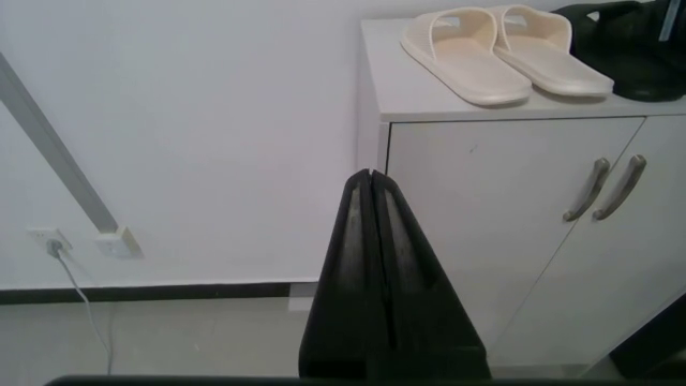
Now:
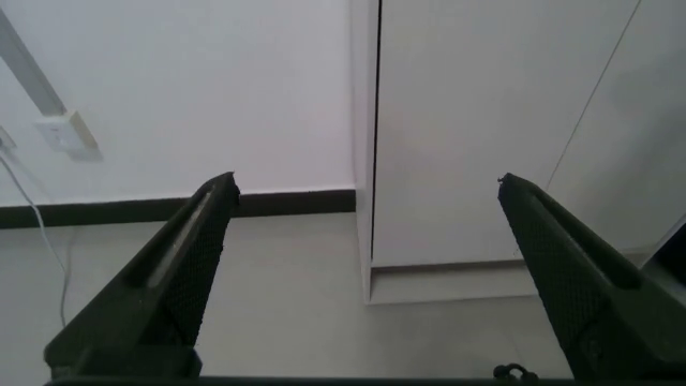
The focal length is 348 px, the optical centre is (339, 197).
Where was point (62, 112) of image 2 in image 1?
[115, 229]
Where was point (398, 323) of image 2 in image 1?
out of view
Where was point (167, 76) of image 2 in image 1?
[205, 211]
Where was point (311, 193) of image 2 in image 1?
[315, 284]
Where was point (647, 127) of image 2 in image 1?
[565, 313]
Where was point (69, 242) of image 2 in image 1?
[108, 316]
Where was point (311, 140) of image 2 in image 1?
[318, 251]
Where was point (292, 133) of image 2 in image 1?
[303, 247]
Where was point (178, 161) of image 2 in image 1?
[207, 261]
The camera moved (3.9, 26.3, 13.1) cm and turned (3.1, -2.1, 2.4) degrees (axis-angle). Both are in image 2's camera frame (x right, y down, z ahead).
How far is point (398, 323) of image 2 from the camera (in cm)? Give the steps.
Same point in image 1: out of view, so can't triangulate
Estimated depth ≈ 56.6 cm
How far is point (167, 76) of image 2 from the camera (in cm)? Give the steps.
Same point in image 1: (205, 211)
Lens distortion: small
With the camera's turn undone = (205, 211) rotated by (-3.1, 2.1, -2.4) degrees = (220, 235)
Parallax in y = 235 - 76 = 159 px
Pixels from centre = 235 - 197 = 38 px
Depth = (focal length × move down - pixels from centre × move ahead) / parallax = (348 × 26.3 - 38 × 13.1) / 159 = (9152.4 - 497.8) / 159 = 8654.6 / 159 = 54.4 cm
